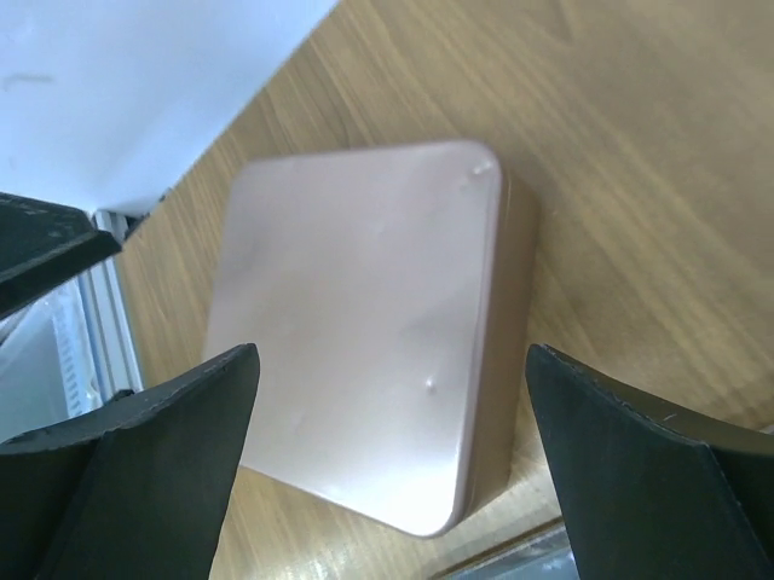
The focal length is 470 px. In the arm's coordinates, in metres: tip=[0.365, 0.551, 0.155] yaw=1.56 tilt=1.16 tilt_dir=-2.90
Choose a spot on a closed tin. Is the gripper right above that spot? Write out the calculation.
Closed tin: pixel (362, 326)
Going straight down, the gripper lands at: (462, 357)
Gap right in the picture ≈ -0.050 m
Gap up in the picture ≈ 0.016 m
Picture right, in the arm's axes = (cos(yaw), sin(yaw)) = (cos(1.56), sin(1.56)) = (0.011, 1.000)
Picture up, in the arm's axes = (-sin(yaw), cos(yaw)) = (-1.000, 0.011)
Move = gap right · picture right + gap up · picture up = -0.050 · (0.011, 1.000) + 0.016 · (-1.000, 0.011) = (-0.017, -0.050) m
Goal = tip + move = (0.365, 0.551) + (-0.017, -0.050) = (0.348, 0.501) m
Length of the move = √((-0.017)² + (-0.050)²) = 0.053 m
Lined up (within 0.02 m)? 0.053 ≥ 0.02, so no
